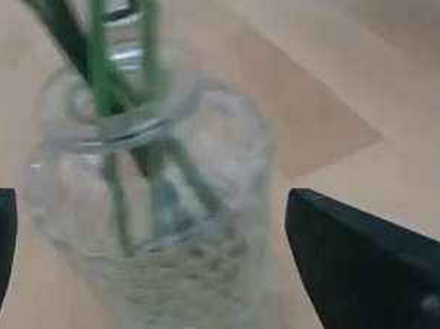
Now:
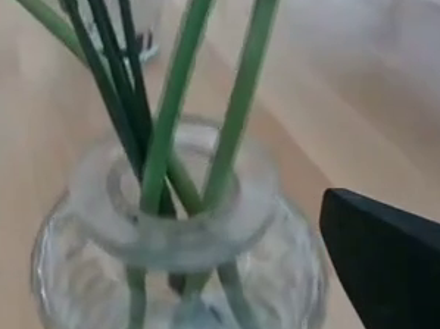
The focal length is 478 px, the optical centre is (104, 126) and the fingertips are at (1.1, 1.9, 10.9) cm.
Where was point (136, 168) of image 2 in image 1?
[88, 85]
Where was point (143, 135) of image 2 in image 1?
[84, 55]
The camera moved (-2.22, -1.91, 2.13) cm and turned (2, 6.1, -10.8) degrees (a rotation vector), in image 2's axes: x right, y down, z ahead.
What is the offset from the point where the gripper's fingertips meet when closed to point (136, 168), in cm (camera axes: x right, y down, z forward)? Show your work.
Same point in image 1: (88, 85)
Lens distortion: small
Without the rotation = (88, 85) rotated by (-2, -6.1, 10.8) degrees = (44, 94)
Shift in x = 44 - 136 = -92 px
Pixels from centre = 44 - 104 = -60 px
Depth = (focal length * move right - pixels from centre * move ahead) / shift = (478 * (-2.22) - (-60) * 2.13) / (-92) = (-1061.16 - (-127.8)) / (-92) = -933.36 / (-92) = 10.1 cm
Right of the camera = (x - centre x) * depth / focal length = (136 - 104) * 10.1 / 478 = 0.7 cm
Down from the camera = (y - centre y) * depth / focal length = (168 - 126) * 10.1 / 478 = 0.9 cm
Offset = (right, down, depth) - fingertips = (0.7, 0.9, 10.1) - (1.1, 1.9, 10.9) = (-0.4, -1.0, -0.8) cm
Would the fingertips close on that exact spot? maybe
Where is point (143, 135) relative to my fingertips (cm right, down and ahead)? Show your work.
Same point in image 1: (84, 55)
Lens distortion: small
Without the rotation = (84, 55) rotated by (-2, -6.1, 10.8) degrees = (45, 64)
Shift in x = 45 - 143 = -98 px
Pixels from centre = 45 - 104 = -59 px
Depth = (focal length * move right - pixels from centre * move ahead) / shift = (478 * (-2.22) - (-59) * 2.13) / (-98) = (-1061.16 - (-125.67)) / (-98) = -935.49 / (-98) = 9.5 cm
Right of the camera = (x - centre x) * depth / focal length = (143 - 104) * 9.5 / 478 = 0.8 cm
Down from the camera = (y - centre y) * depth / focal length = (135 - 126) * 9.5 / 478 = 0.2 cm
Offset = (right, down, depth) - fingertips = (0.8, 0.2, 9.5) - (1.1, 1.9, 10.9) = (-0.3, -1.7, -1.4) cm
Would the fingertips close on that exact spot? no
